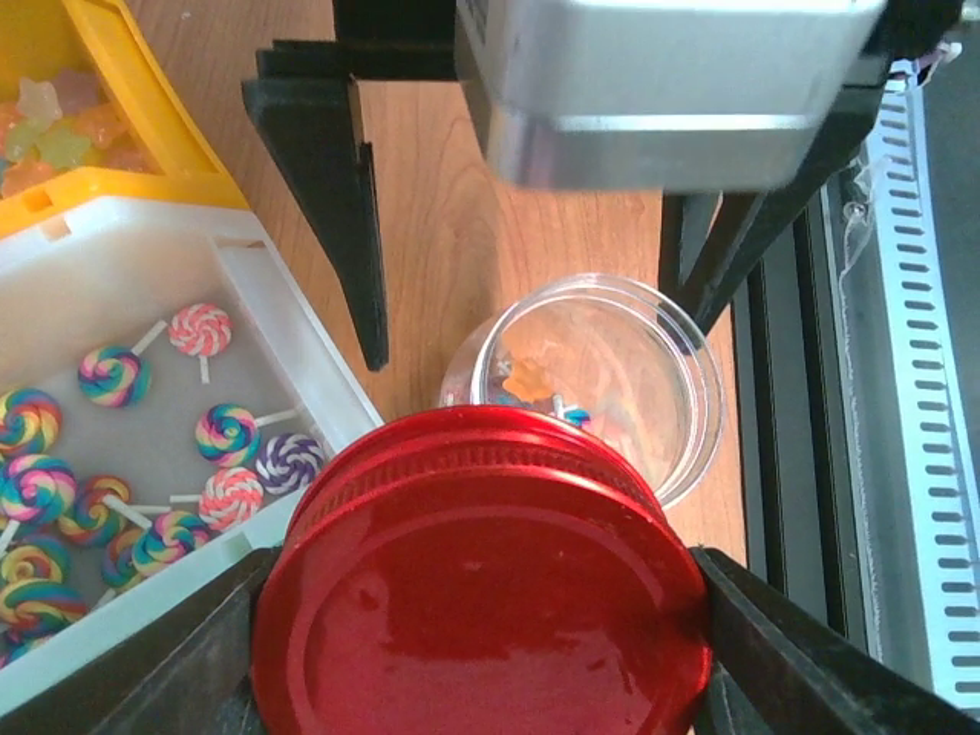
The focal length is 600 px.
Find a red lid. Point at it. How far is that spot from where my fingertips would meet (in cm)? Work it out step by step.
Where the fingertips would meet: pixel (488, 586), depth ≈ 9.5 cm
Red lid: pixel (481, 574), depth ≈ 7.8 cm
Ahead = object depth − fingertip depth = 7.8 − 9.5 = -1.7 cm
Right of the fingertips ≈ -0.1 cm
Down from the fingertips ≈ -0.8 cm
Distance = √(ahead² + right² + down²) = √((-1.7)² + (-0.1)² + (-0.8)²) = 1.9 cm
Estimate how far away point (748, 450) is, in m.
0.286
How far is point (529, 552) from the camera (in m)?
0.077
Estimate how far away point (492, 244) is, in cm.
28.8
